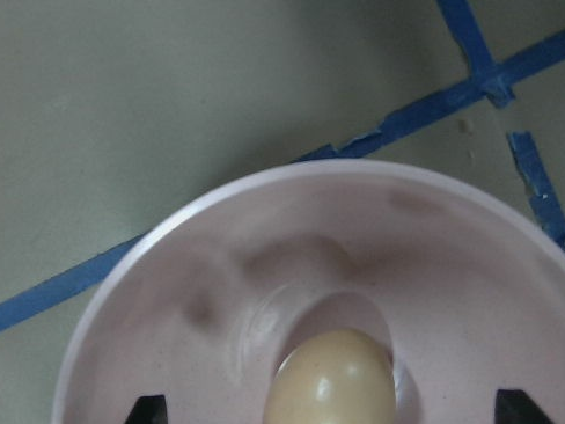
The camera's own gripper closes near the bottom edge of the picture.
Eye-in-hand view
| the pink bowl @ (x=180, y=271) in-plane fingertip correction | 1.8 inches left, then 1.6 inches up. |
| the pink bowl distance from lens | 6.4 inches. |
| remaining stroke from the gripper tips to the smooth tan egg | 0.4 inches. |
